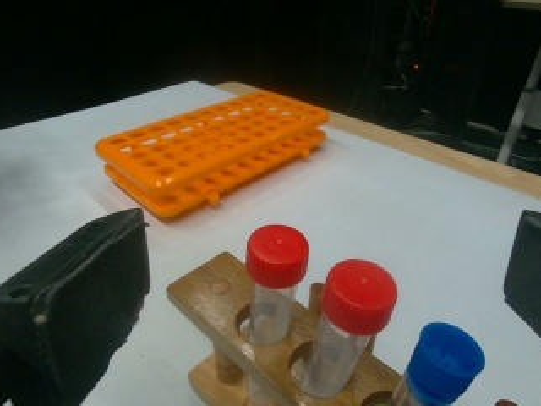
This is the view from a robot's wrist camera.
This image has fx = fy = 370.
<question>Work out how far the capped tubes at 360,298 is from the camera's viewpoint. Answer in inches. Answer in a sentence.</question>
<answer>The z-distance from the camera to the capped tubes at 360,298 is 3.9 in.</answer>
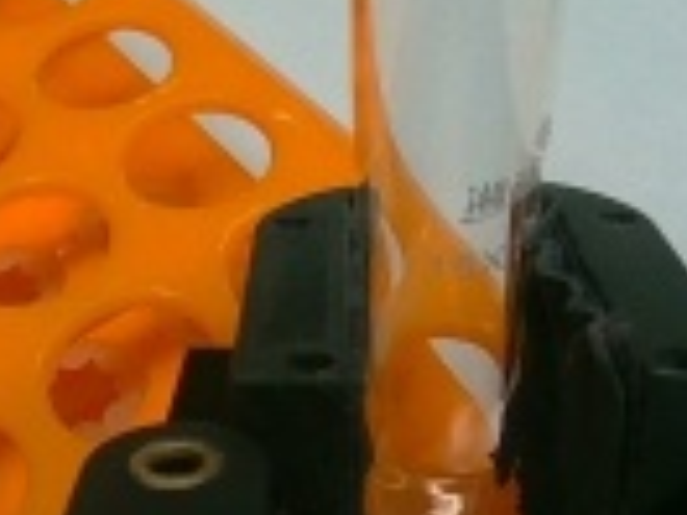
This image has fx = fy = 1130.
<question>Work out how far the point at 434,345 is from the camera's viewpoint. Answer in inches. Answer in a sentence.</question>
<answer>The z-distance from the camera to the point at 434,345 is 3.4 in.</answer>
